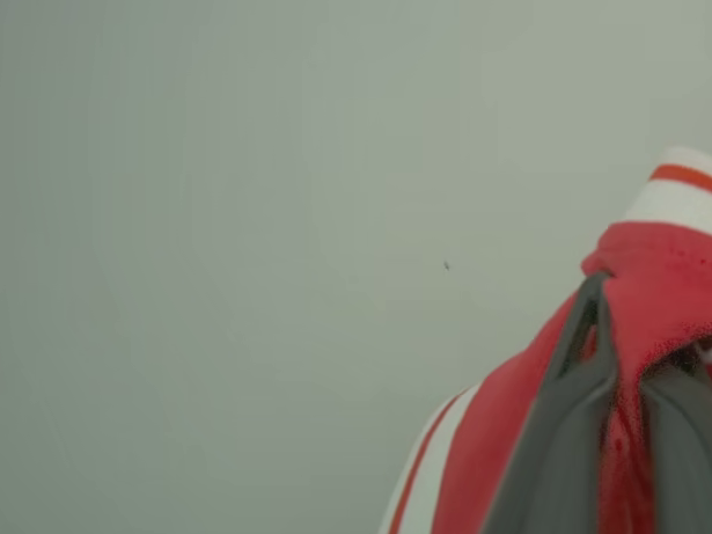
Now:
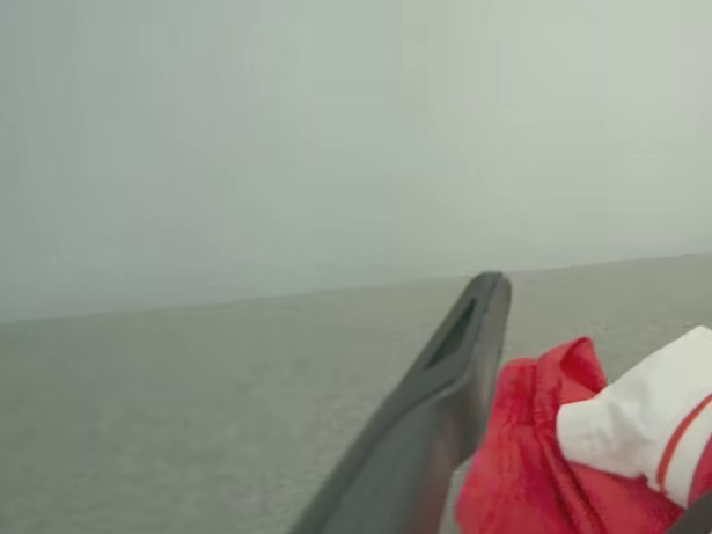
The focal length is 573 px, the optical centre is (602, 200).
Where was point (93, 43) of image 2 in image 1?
[295, 405]
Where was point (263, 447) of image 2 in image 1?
out of view
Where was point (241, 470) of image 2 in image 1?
out of view
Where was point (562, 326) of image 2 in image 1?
out of view
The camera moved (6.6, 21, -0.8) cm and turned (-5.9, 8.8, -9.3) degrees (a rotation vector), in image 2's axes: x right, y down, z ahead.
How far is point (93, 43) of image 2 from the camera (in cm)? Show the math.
Match in image 1: (295, 405)
Lens distortion: too large to triangulate
Estimated depth ≈ 46.2 cm
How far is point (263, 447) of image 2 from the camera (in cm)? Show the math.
Match in image 1: out of view, so can't triangulate
Estimated depth ≈ 24.5 cm
